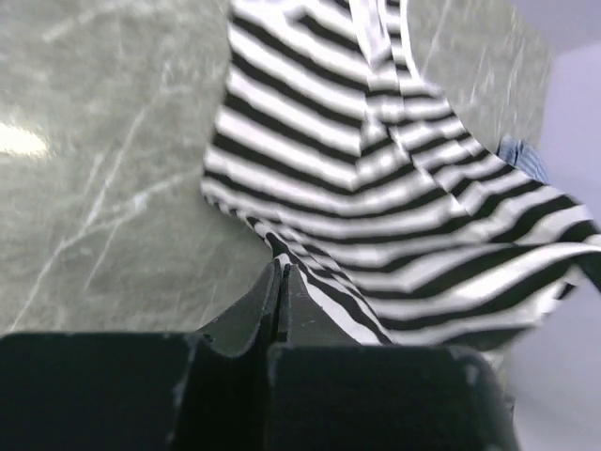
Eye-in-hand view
The depth at pixel 165,161 is 31.3 cm.
The distance between the lens and pixel 283,47 is 37.0 cm.
From where the picture was taken, pixel 220,265 is about 34.9 cm away.
A straight line from pixel 180,69 to pixel 371,259 would be 26.5 cm long.
